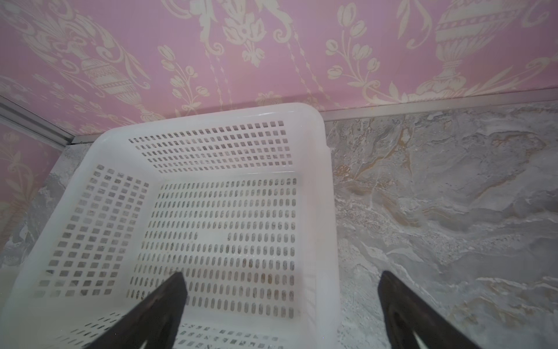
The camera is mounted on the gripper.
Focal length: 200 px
**Locate the white perforated basket with one point.**
(211, 116)

